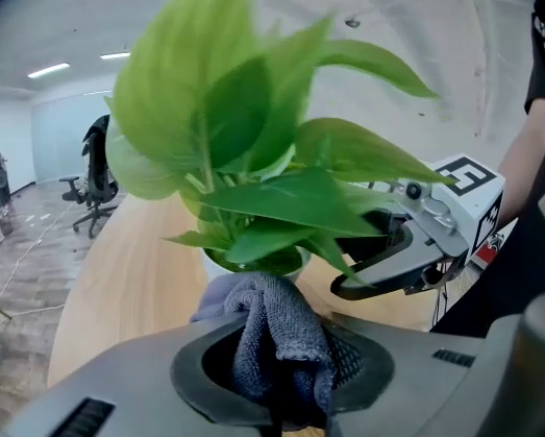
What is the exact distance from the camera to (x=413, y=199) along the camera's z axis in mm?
146

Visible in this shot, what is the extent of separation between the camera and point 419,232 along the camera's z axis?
12.7cm

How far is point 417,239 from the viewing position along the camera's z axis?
0.395 feet

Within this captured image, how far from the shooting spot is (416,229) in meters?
0.130

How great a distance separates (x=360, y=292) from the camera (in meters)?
0.108

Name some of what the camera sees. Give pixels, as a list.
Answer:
- grey cloth [274,328]

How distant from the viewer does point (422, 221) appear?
0.134 metres
